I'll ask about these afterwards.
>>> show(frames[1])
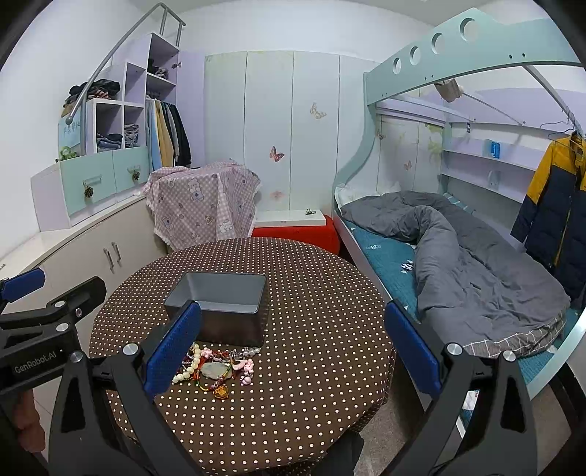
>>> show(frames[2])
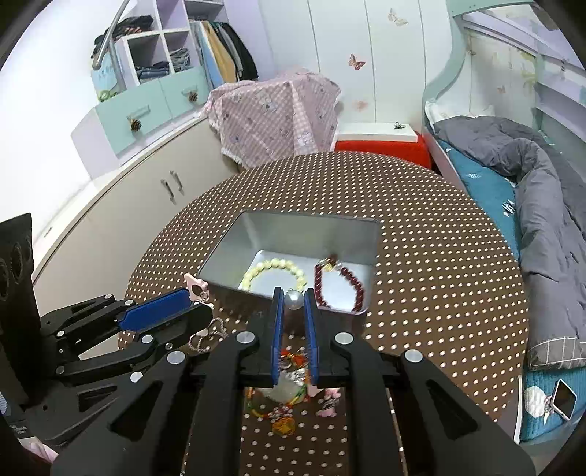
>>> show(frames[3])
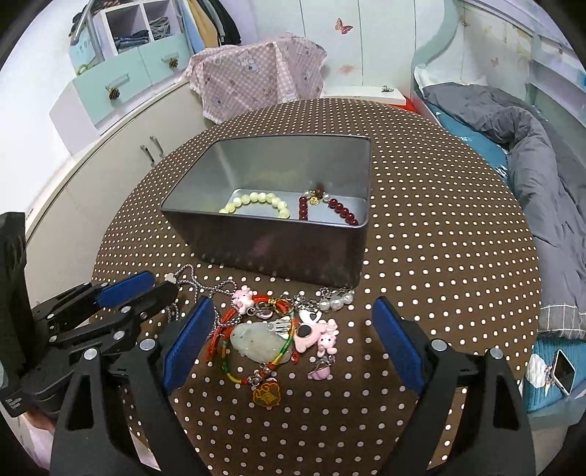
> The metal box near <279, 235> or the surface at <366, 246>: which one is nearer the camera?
the metal box near <279, 235>
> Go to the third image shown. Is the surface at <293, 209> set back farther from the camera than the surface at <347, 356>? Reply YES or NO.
YES
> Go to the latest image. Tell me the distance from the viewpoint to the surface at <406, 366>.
~6.8 centimeters
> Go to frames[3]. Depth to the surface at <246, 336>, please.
~13.9 centimeters
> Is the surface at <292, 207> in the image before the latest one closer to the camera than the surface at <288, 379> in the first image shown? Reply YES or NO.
NO
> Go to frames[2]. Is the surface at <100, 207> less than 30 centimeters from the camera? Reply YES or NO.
NO
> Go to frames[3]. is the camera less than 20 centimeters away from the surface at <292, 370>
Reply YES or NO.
YES
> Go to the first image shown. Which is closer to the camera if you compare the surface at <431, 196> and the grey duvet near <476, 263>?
the grey duvet near <476, 263>
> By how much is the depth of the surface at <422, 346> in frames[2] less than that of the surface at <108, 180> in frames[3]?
40.6 centimeters
